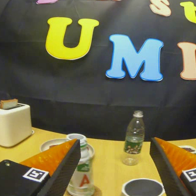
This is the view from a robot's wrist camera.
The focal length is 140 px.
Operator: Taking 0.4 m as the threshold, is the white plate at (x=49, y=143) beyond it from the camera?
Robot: yes
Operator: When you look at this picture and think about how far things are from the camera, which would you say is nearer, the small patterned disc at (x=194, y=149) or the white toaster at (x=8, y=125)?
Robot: white toaster
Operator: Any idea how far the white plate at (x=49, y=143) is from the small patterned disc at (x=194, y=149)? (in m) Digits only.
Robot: 0.617
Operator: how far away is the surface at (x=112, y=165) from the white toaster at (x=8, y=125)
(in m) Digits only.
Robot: 0.393
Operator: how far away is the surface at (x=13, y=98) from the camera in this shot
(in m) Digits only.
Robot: 0.770
